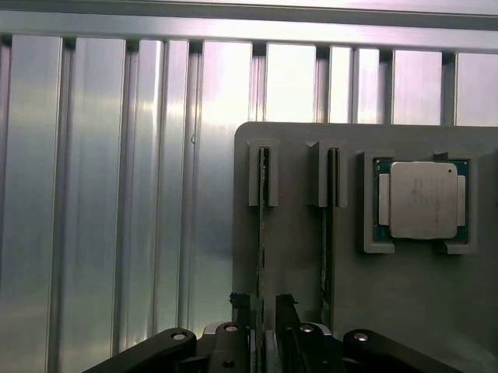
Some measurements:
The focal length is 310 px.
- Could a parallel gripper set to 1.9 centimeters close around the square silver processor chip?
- no
